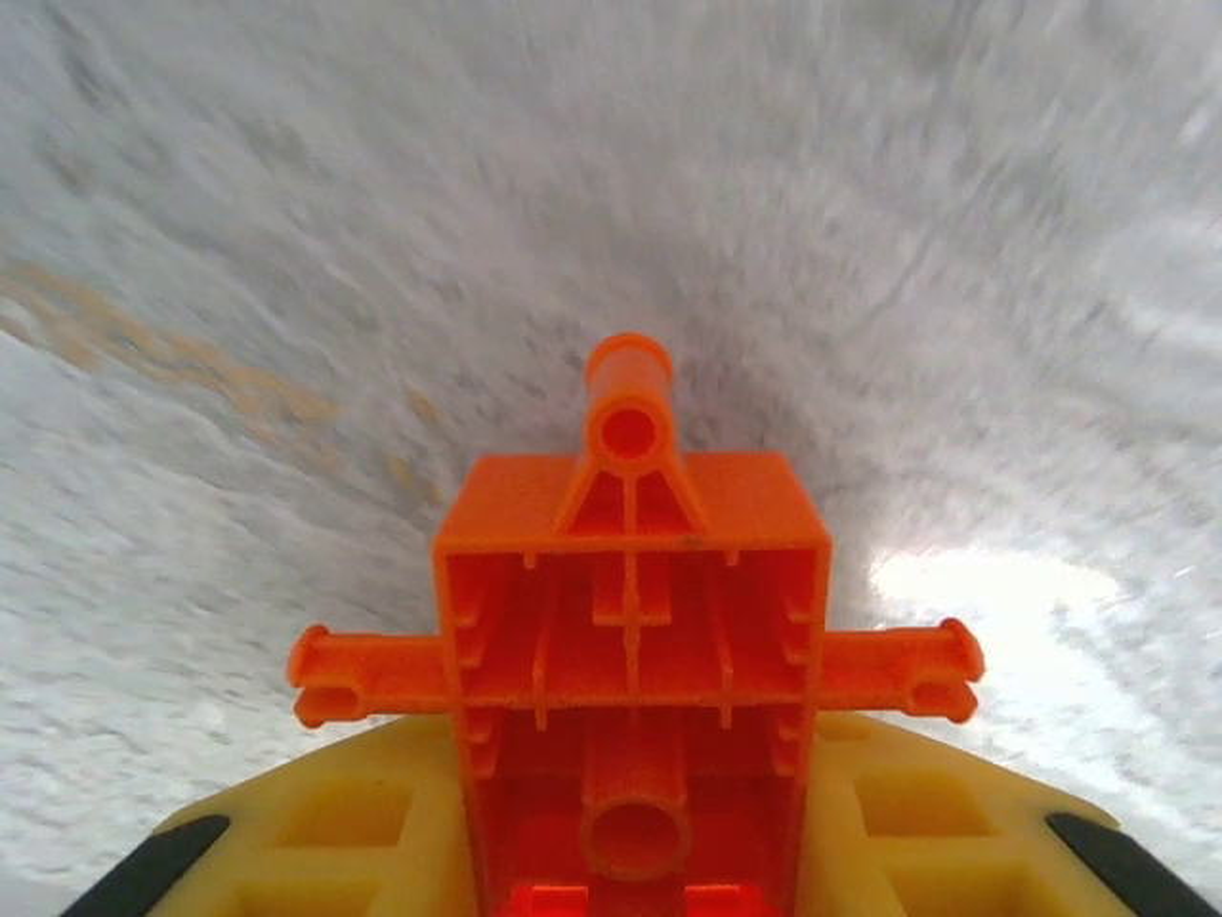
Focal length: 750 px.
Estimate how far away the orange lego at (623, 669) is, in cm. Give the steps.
Physical span ~ 4.0 cm
Edge pixels: (457, 503), (799, 845)
Apparent span = sqrt((799 - 457)**2 + (845 - 503)**2) = 484 px
Depth = focal length * physical span / apparent span = 750 * 4.0 / 484 = 6.2 cm
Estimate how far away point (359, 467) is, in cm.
9.3
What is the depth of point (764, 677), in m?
0.065
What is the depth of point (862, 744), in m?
0.075
